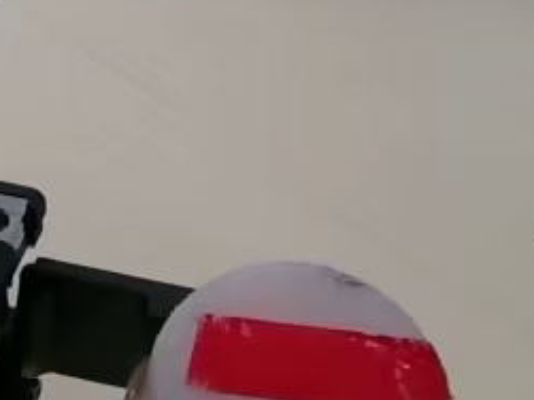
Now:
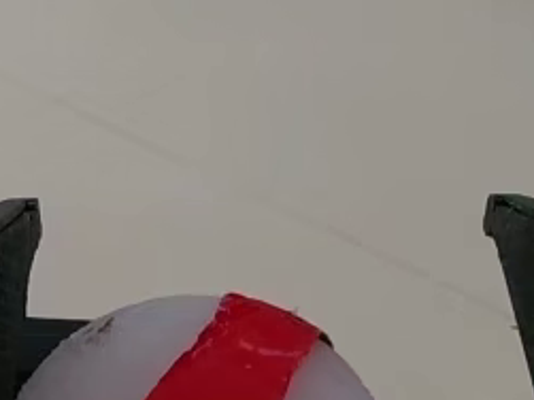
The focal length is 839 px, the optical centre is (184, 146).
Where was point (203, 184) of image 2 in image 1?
[356, 238]
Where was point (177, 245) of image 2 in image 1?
hidden
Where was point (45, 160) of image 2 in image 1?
[214, 194]
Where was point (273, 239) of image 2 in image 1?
[417, 299]
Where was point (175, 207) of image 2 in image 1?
[327, 255]
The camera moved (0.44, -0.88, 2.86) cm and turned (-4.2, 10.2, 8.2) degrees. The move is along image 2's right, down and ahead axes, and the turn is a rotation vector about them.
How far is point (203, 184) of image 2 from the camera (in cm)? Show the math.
In image 1: (356, 238)
Lens distortion: small
Without the rotation = (356, 238) rotated by (4.2, -10.2, -8.2) degrees = (211, 161)
Disparity in y = 161 - 184 = -23 px
Pixels from centre = 161 - 146 = 15 px
Depth = (focal length × move down - pixels from centre × move ahead) / disparity = (839 × (-0.88) - 15 × 2.86) / (-23) = (-738.32 - 42.9) / (-23) = -781.22 / (-23) = 34.0 cm
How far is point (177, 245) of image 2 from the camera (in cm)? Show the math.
In image 1: hidden, so can't triangulate
Estimated depth ≈ 31.0 cm
